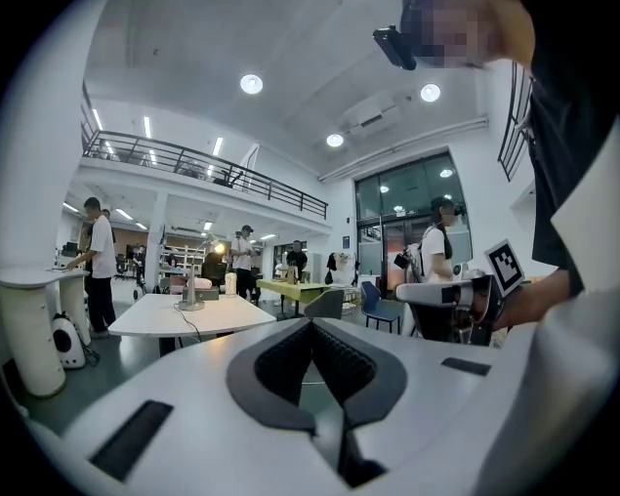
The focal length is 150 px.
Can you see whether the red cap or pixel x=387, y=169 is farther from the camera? I don't see a red cap.
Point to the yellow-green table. x=289, y=286
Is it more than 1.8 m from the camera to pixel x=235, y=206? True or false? true
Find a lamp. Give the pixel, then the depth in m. x=189, y=290, 0.66 m
